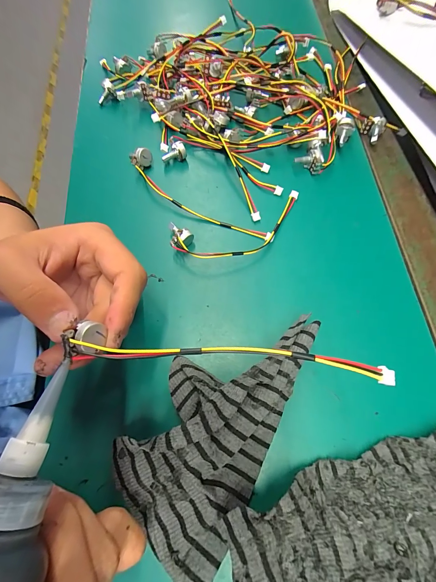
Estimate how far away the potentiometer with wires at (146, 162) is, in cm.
25.4
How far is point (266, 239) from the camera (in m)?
0.23
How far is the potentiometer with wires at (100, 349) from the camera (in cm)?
12.8
